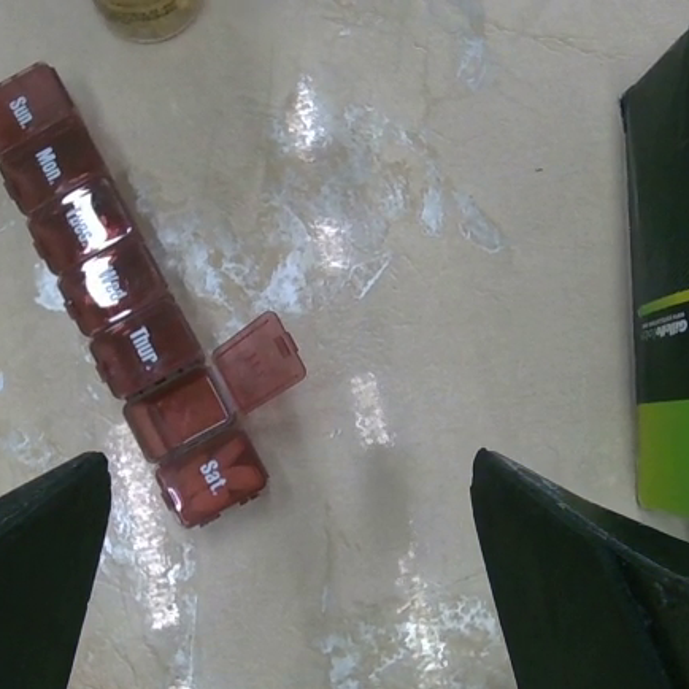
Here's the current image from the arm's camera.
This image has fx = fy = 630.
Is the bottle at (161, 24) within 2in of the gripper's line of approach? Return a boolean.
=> false
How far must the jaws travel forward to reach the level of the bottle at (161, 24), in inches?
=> around 8.8in
